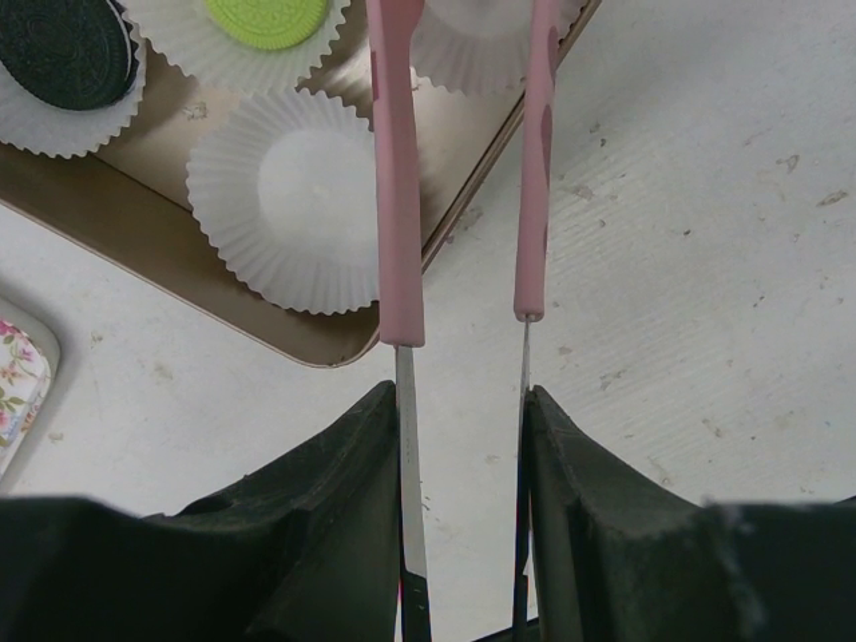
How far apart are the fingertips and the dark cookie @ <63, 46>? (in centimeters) 18.4
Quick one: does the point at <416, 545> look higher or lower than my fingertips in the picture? lower
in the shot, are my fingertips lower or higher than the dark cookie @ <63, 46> lower
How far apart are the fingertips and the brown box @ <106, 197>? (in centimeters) 15.9
